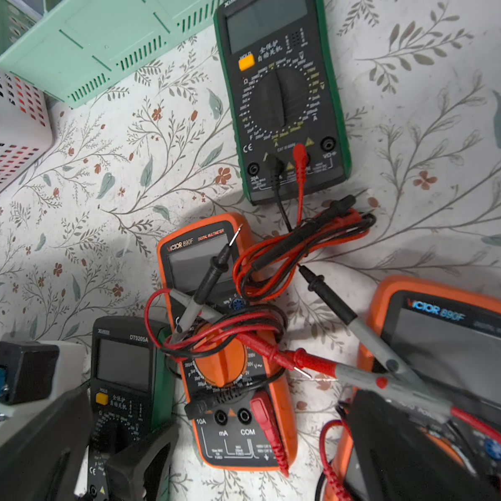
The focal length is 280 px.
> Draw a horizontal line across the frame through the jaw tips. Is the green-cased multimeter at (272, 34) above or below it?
above
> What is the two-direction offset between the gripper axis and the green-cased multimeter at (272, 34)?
3.8 centimetres to the right, then 12.9 centimetres up
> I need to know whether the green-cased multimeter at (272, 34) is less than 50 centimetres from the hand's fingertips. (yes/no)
yes
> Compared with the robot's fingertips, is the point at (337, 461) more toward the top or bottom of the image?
bottom
